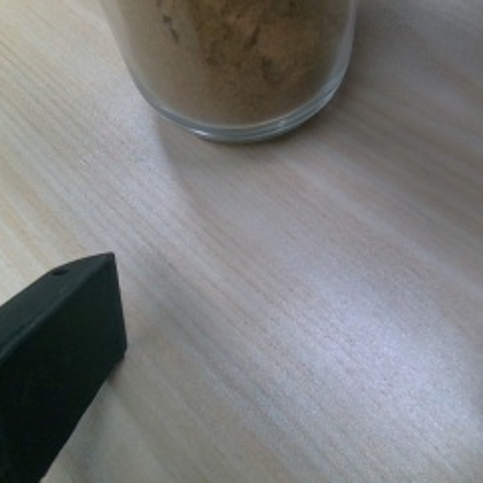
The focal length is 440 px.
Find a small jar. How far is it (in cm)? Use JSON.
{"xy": [234, 63], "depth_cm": 11.1}
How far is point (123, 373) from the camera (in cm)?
11.4
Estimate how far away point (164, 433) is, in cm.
10.8
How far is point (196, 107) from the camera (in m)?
0.13
